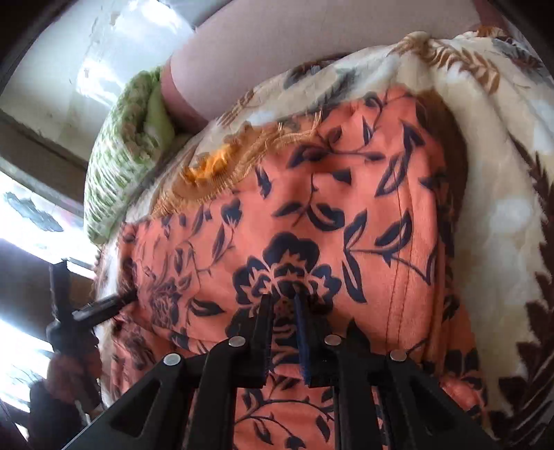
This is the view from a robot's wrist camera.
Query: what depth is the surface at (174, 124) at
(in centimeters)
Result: about 42.3cm
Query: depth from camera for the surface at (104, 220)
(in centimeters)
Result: about 48.1cm
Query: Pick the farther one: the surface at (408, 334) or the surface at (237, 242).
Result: the surface at (237, 242)
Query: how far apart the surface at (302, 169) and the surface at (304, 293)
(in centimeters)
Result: about 8.4cm
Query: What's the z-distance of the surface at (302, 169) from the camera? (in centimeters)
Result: about 14.3cm
